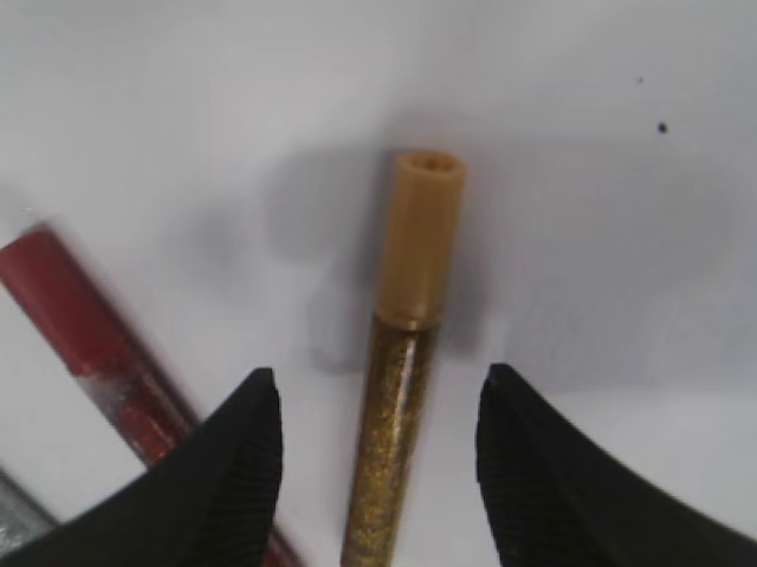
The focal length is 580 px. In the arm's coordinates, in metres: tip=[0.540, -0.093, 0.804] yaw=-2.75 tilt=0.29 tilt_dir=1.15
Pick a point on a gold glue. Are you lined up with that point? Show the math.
Gold glue: at (408, 356)
Where the gripper would land: (376, 379)
Error right in the image ≈ 0.006 m
Error up in the image ≈ 0.007 m
Image right, in the arm's axes = (cos(yaw), sin(yaw)) = (cos(-2.75), sin(-2.75)) = (-0.924, -0.382)
Image up, in the arm's axes = (-sin(yaw), cos(yaw)) = (0.382, -0.924)
Move = error right × image right + error up × image up = 0.006 × (-0.924, -0.382) + 0.007 × (0.382, -0.924) = (-0.003, -0.009) m
Target = tip + move = (0.540, -0.093) + (-0.003, -0.009) = (0.537, -0.102) m
Length of the move = √((-0.003)² + (-0.009)²) = 0.009 m
Lined up (within 0.02 m)? 0.009 < 0.02, so yes
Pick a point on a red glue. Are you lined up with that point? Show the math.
Red glue: at (95, 343)
Where the gripper would land: (376, 379)
Error right in the image ≈ -0.065 m
Error up in the image ≈ -0.002 m
Image right, in the arm's axes = (cos(yaw), sin(yaw)) = (cos(-2.75), sin(-2.75)) = (-0.924, -0.382)
Image up, in the arm's axes = (-sin(yaw), cos(yaw)) = (0.382, -0.924)
Move = error right × image right + error up × image up = -0.065 × (-0.924, -0.382) + (-0.002) × (0.382, -0.924) = (0.059, 0.027) m
Target = tip + move = (0.540, -0.093) + (0.059, 0.027) = (0.599, -0.066) m
Length of the move = √(0.059² + 0.027²) = 0.065 m
Lined up (within 0.02 m)? 0.065 ≥ 0.02, so no
